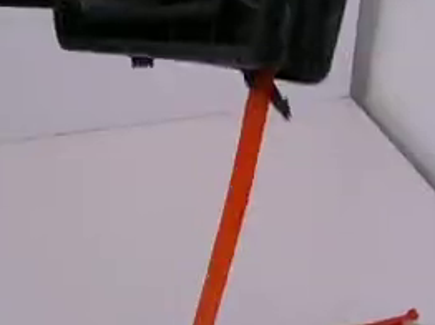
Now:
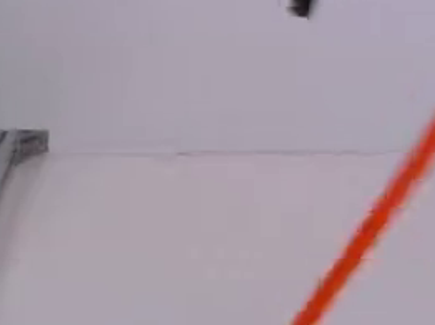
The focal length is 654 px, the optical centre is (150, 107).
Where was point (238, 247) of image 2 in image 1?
[131, 222]
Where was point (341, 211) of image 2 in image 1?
[226, 172]
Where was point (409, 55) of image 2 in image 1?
hidden
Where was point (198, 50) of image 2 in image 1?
hidden
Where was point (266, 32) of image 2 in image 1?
hidden
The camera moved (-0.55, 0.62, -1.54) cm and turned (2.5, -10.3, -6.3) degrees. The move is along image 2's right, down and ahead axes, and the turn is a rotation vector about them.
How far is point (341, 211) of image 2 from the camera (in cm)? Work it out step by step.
In image 1: (226, 172)
Lens distortion: small
With the camera's turn undone = (226, 172) rotated by (-2.5, 10.3, 6.3) degrees = (340, 219)
Disparity in y = 219 - 211 = 8 px, too small to triangulate
Depth by eye: about 79.3 cm
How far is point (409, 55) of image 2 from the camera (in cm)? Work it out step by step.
In image 1: hidden, so can't triangulate
Depth by eye: about 85.2 cm
